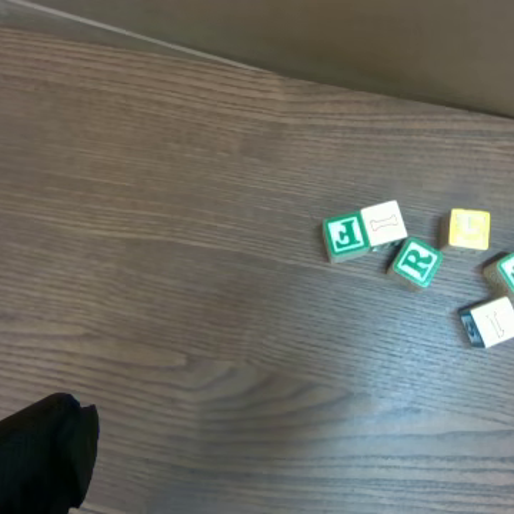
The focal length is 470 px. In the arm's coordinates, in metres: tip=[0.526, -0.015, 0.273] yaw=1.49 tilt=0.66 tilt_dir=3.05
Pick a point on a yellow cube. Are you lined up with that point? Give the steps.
Yellow cube: pixel (466, 223)
Spot straight below the gripper: (304, 373)
Gap right in the image ≈ 0.122 m
Gap up in the image ≈ 0.113 m
Image right, in the arm's axes = (cos(yaw), sin(yaw)) = (cos(1.49), sin(1.49)) = (0.081, 0.997)
Image up, in the arm's axes = (-sin(yaw), cos(yaw)) = (-0.997, 0.081)
Move = gap right × image right + gap up × image up = 0.122 × (0.081, 0.997) + 0.113 × (-0.997, 0.081) = (-0.103, 0.131) m
Goal = tip + move = (0.526, -0.015) + (-0.103, 0.131) = (0.423, 0.116) m
Distance to move = √((-0.103)² + 0.131²) = 0.167 m
Lined up (within 0.02 m)? 0.167 ≥ 0.02, so no
